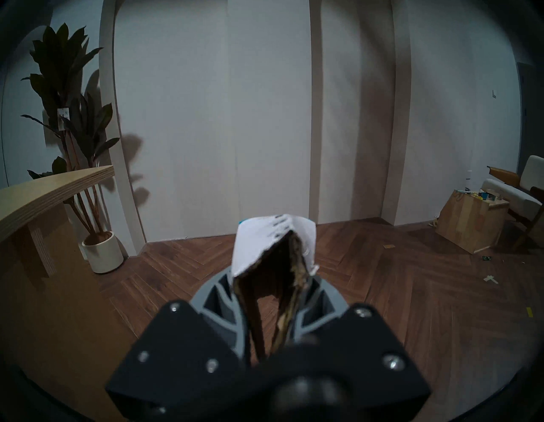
Input: I'd like to know the distance between the surface at (168, 230) and the surface at (113, 329).
Output: ~1.30 metres.
Input: Distance of the surface at (169, 148) from the lens?
Output: ~1.40 metres.
Input: Is the surface at (113, 329) farther from the camera than the surface at (140, 52), or is it the other way around?
Output: The surface at (140, 52).
Input: Depth estimate for the surface at (160, 153), please.
Output: ~1.40 metres.
Input: What margin of depth does the surface at (267, 198) have over the surface at (263, 314)?
Output: ~0.53 metres.
Input: distance from the surface at (267, 198) to the surface at (140, 52)?
Output: ~1.31 metres.
